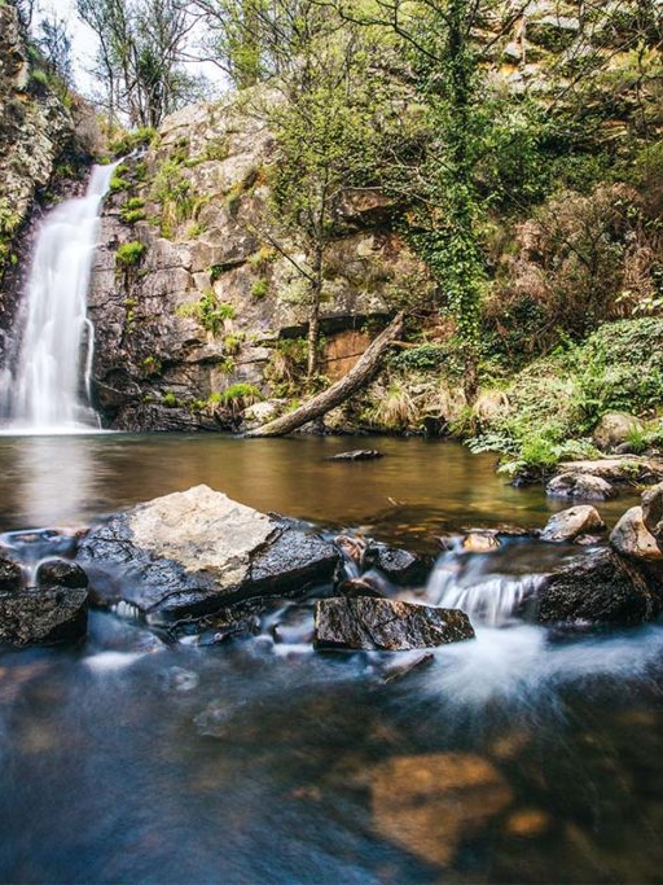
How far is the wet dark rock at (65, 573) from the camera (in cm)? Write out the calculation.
Edge pixels: (35, 571), (87, 576)
Actual size ≈ 35.3 cm
Size in pixels = √((87 − 35)² + (576 − 571)²) = 52 px
Focal length ≈ 570 px
Distance from the camera = focal length × actual size / size in pixels = 570 × 35.3 / 52 = 386.9 cm
